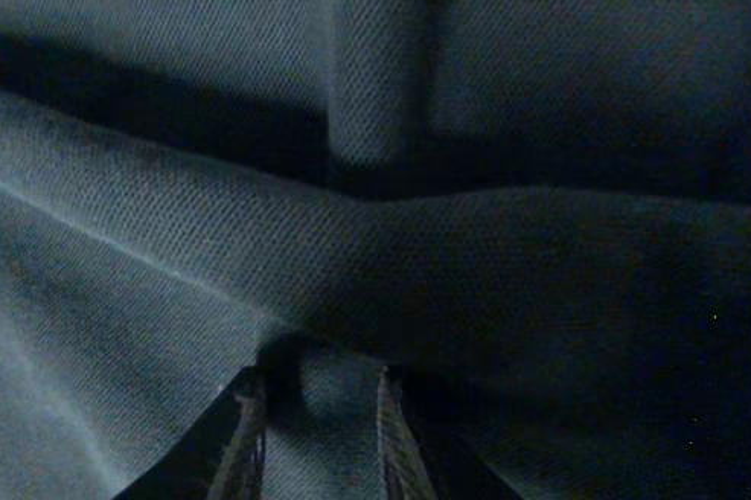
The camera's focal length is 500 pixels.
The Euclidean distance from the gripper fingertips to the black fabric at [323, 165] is 0.05 m.
